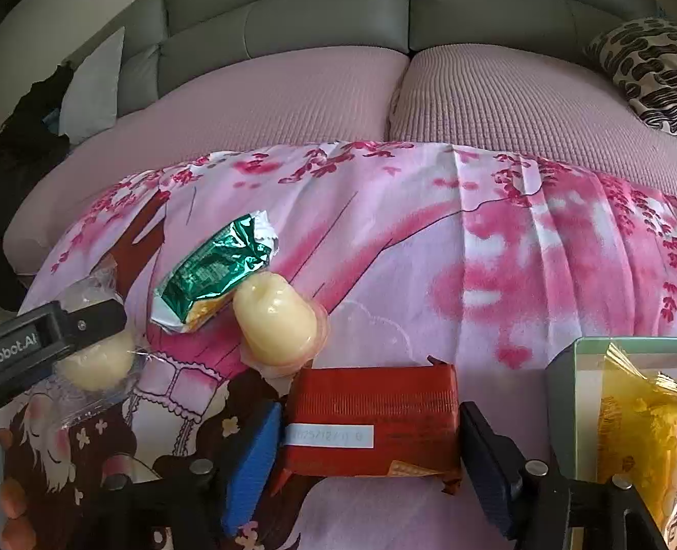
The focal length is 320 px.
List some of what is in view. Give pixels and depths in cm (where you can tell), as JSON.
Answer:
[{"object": "pink floral cartoon cloth", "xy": [514, 268], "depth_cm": 15.0}, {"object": "clear box", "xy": [565, 370]}, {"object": "pink-covered grey sofa", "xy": [309, 89], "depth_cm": 41.7}, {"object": "red snack packet", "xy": [376, 421], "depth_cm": 9.9}, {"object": "pale yellow jelly cup", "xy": [278, 319], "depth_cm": 13.2}, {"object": "green foil packet", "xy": [207, 273], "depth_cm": 12.8}]

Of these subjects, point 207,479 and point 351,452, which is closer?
point 207,479

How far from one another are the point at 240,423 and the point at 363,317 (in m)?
0.078

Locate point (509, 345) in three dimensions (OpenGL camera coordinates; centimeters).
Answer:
(7.8, -3.0, -12.6)

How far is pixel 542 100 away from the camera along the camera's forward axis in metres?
0.286

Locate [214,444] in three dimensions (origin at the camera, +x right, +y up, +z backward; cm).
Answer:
(-6.0, -7.7, -12.4)

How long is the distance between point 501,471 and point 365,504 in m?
0.062

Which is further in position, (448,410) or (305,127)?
(305,127)

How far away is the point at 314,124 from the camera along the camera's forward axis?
0.337 m

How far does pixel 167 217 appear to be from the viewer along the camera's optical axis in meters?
0.230

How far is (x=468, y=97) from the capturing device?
30.9 centimetres

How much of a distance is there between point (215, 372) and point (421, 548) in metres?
0.126

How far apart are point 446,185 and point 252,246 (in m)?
0.135

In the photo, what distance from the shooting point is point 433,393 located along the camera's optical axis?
0.100 meters

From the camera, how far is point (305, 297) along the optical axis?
16.3 centimetres

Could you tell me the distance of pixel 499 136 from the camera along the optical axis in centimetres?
25.3

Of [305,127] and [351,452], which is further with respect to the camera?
[305,127]

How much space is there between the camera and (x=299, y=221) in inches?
7.80
